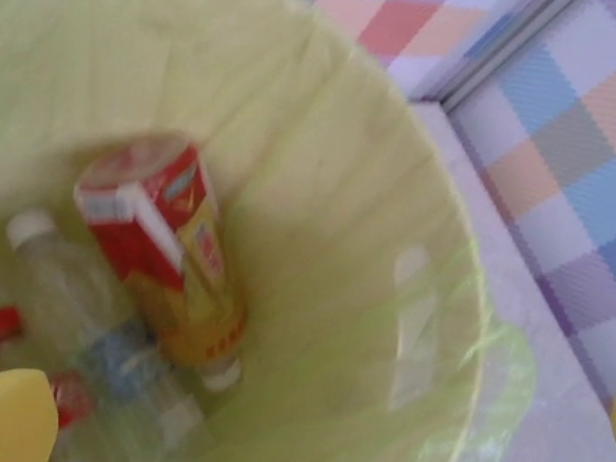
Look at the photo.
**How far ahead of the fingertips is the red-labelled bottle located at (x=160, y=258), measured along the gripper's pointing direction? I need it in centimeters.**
20 centimeters

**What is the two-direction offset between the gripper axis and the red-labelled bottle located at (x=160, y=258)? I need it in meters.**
0.10 meters to the left, 0.10 meters down

